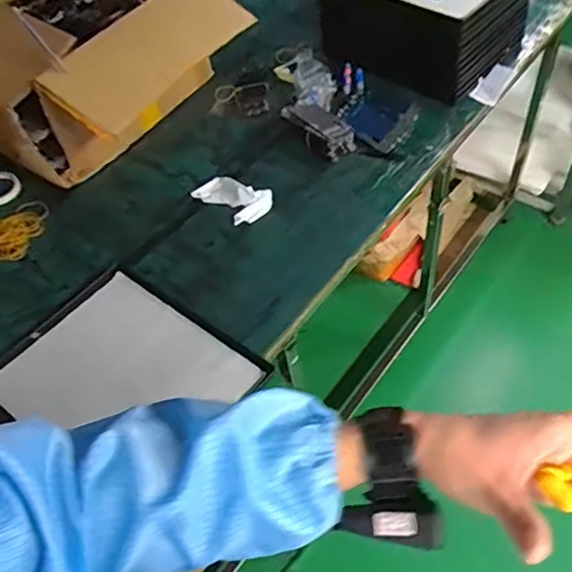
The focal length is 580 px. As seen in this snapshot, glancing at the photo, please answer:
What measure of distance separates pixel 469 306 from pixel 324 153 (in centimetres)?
99.4

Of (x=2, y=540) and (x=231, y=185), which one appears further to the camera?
(x=231, y=185)

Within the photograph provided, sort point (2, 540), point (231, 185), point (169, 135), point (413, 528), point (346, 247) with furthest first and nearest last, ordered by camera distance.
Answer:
point (169, 135), point (231, 185), point (346, 247), point (413, 528), point (2, 540)

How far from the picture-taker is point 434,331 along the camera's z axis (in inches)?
77.34

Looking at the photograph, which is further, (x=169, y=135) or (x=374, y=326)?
(x=374, y=326)

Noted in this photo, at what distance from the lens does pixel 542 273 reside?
76.72 inches

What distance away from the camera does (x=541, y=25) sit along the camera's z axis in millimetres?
1445

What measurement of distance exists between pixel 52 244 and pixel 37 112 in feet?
0.766

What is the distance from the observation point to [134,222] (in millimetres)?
1133

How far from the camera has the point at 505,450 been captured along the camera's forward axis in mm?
350

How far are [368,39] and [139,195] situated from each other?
2.097ft

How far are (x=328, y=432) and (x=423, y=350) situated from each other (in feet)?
5.406

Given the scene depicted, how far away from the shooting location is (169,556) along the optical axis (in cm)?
39.0

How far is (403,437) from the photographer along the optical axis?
374 millimetres

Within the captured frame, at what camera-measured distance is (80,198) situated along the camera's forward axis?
1.175 meters

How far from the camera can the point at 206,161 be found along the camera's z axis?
120.9 cm

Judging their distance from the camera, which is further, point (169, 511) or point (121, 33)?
point (121, 33)

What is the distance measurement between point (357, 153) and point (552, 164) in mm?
981

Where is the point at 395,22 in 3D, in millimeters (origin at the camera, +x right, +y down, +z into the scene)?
(247, -584, 1340)

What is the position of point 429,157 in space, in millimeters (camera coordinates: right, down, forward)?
(293, -258, 1189)

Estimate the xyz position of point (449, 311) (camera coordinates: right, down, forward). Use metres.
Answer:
(0.564, 0.089, 1.965)

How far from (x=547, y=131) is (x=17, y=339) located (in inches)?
62.70

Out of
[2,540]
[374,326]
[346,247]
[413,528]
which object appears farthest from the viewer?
[374,326]
